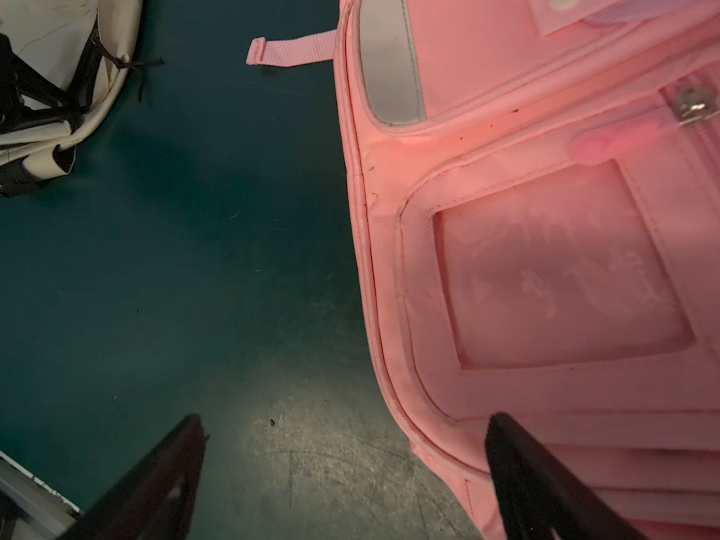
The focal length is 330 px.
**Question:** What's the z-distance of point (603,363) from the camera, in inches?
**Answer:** Maybe 4.9in.

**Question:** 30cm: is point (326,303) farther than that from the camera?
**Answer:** no

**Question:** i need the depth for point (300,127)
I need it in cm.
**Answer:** Maybe 26.9cm.

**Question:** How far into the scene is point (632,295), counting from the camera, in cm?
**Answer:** It's about 12.8cm away.

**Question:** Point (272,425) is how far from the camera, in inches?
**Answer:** It's about 9.4in away.

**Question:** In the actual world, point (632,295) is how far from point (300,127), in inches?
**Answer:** Straight line: 9.3in.

